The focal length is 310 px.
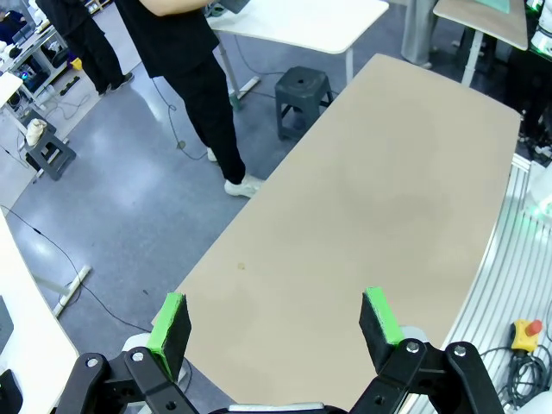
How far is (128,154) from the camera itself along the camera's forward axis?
2.366 meters

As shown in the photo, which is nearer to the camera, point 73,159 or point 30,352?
point 30,352

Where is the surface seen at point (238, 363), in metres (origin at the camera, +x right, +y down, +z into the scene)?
(-0.081, 0.338, 0.642)

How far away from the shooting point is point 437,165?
30.94 inches

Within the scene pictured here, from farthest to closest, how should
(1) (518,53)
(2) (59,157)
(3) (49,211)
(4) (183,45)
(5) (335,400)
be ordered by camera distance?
(2) (59,157) > (3) (49,211) > (1) (518,53) > (4) (183,45) > (5) (335,400)

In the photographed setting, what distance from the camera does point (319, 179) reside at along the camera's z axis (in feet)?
2.729

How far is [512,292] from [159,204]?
2.012 metres

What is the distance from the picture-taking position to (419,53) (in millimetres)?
2167

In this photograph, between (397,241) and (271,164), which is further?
(271,164)

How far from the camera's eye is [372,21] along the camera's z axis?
1204 mm

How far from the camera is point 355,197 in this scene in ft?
2.580

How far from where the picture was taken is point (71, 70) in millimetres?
3707

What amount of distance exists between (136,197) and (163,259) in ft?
1.880

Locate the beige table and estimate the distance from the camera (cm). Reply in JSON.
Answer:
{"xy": [371, 198], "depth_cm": 77.6}

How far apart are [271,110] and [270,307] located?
6.028 feet

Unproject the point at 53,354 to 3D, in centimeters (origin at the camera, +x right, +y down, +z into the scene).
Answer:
(-68.2, 43.5, 71.7)

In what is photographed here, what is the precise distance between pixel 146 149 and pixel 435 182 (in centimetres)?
219.3

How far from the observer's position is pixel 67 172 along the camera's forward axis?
2.473 metres
